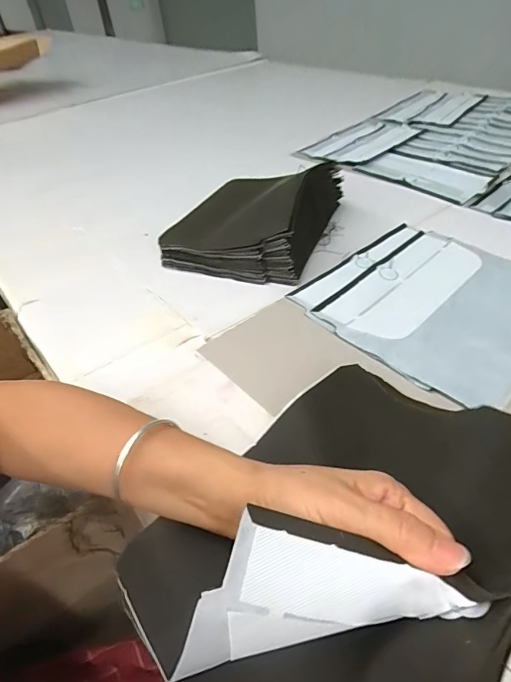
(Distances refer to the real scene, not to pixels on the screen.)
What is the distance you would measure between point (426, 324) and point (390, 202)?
0.31m

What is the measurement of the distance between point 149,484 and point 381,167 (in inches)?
28.38

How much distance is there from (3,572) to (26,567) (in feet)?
0.06

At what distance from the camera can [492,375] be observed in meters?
0.38

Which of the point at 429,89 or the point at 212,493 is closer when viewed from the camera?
the point at 212,493

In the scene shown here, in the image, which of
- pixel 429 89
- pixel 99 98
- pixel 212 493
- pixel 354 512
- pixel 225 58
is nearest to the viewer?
pixel 354 512

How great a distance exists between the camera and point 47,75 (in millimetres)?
1457

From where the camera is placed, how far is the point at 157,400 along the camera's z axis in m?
0.37

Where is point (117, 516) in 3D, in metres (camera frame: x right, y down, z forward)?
(-0.134, 0.170, 0.403)

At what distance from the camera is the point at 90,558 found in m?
0.41

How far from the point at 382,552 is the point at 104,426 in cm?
20.2

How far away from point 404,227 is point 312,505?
0.46m

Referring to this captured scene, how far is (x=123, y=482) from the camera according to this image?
0.889ft

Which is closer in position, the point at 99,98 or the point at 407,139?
the point at 407,139

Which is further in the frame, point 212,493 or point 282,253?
point 282,253

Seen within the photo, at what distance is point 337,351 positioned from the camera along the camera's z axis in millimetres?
421

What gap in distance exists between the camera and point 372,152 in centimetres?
80.8

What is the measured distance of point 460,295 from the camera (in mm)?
456

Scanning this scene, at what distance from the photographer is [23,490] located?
59.7 cm

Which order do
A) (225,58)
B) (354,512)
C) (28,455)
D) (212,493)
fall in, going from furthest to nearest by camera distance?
(225,58) > (28,455) > (212,493) > (354,512)

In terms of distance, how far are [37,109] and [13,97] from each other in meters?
0.25

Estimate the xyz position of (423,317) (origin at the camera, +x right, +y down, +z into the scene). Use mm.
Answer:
(177, -25, 438)

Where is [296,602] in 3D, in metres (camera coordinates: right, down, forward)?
(0.019, 0.124, 0.197)
